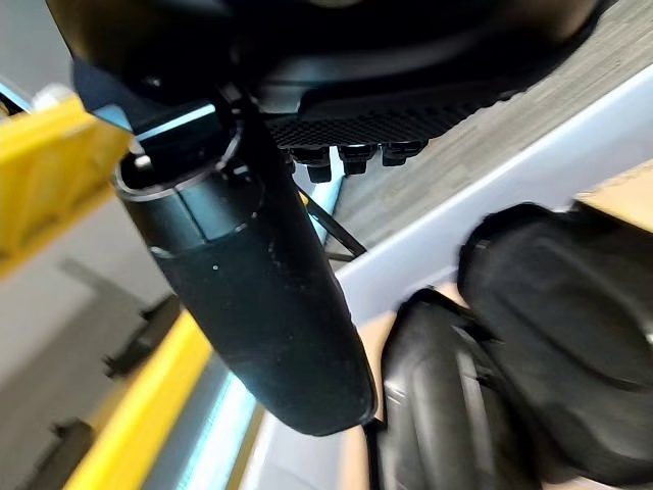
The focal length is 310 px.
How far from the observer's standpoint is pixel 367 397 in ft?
0.307

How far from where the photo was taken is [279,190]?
0.210ft

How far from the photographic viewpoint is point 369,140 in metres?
0.082

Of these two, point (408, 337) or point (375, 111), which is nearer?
point (375, 111)

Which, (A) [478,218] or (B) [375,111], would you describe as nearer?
(B) [375,111]

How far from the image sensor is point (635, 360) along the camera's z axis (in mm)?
196

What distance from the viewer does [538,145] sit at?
12.84 inches

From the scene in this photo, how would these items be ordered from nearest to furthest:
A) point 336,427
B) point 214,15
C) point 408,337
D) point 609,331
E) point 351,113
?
1. point 214,15
2. point 351,113
3. point 336,427
4. point 609,331
5. point 408,337

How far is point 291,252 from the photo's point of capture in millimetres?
66

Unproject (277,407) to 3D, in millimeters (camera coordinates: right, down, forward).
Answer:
(-13, 40, 81)

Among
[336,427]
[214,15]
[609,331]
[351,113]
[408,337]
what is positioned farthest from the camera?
[408,337]

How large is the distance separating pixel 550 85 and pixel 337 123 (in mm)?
1685

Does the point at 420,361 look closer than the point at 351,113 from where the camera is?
No

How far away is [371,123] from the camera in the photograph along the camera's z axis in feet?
0.230

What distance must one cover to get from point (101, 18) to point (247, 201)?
0.033 meters

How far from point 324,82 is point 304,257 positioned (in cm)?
3.5

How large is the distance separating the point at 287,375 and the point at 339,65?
6.8 cm

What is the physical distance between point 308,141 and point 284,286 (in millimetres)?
39

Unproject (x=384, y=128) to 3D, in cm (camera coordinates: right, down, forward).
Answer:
(1.4, -3.0, 7.4)

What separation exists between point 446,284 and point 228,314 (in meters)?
0.378

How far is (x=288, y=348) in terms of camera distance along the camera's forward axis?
0.239ft

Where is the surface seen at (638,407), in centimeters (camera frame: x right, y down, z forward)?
(18.7, 9.3, 18.2)

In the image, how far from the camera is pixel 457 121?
72 mm
